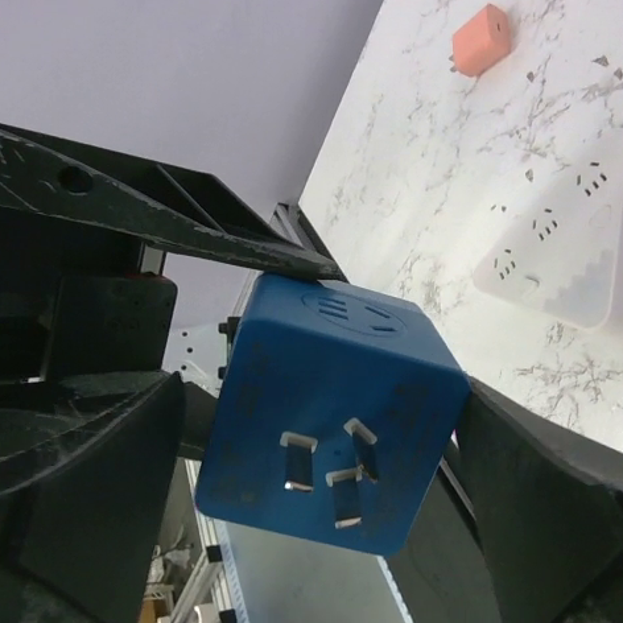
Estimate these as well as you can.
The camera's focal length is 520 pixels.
The plug at pixel (482, 41): how far in front of the fingers, along the direction the hand points?
Answer: about 0.382 m
Estimate how much forward motion is left before the fingertips draw level with the white power strip.
Answer: about 0.160 m
Sideways move to line up with the white power strip, please.
Answer: 0.163 m to the right
The plug at pixel (482, 41) right of the gripper? (yes/no)
Answer: yes
